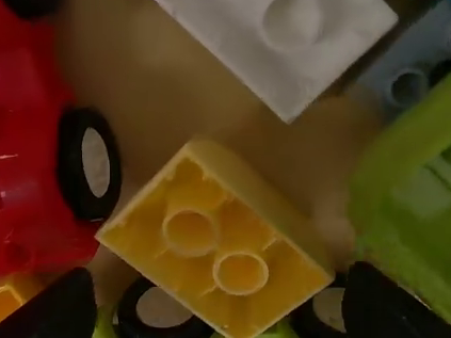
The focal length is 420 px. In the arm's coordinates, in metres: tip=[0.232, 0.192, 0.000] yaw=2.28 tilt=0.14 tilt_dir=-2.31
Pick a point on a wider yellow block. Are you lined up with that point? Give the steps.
Wider yellow block: at (208, 231)
Going straight down, the gripper lands at: (221, 281)
Offset right in the picture ≈ -0.003 m
Offset up in the picture ≈ 0.012 m
Picture right, in the arm's axes = (cos(yaw), sin(yaw)) = (cos(2.28), sin(2.28)) = (-0.651, 0.759)
Picture up, in the arm's axes = (-sin(yaw), cos(yaw)) = (-0.759, -0.651)
Move = offset right · picture right + offset up · picture up = -0.003 · (-0.651, 0.759) + 0.012 · (-0.759, -0.651) = (-0.007, -0.010) m
Goal = tip + move = (0.232, 0.192) + (-0.007, -0.010) = (0.225, 0.182) m
Distance to move = √((-0.007)² + (-0.010)²) = 0.012 m
Lined up (within 0.02 m)? 0.012 < 0.02, so yes
